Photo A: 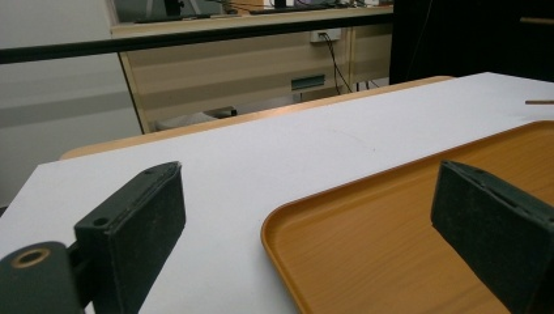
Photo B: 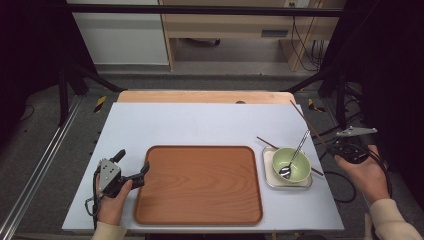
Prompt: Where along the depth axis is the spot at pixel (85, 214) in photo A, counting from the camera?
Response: about 24.9 cm

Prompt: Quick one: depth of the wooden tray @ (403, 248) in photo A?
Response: about 18.7 cm

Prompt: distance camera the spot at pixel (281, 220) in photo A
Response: about 21.3 cm

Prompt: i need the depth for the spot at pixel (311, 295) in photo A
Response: about 16.2 cm

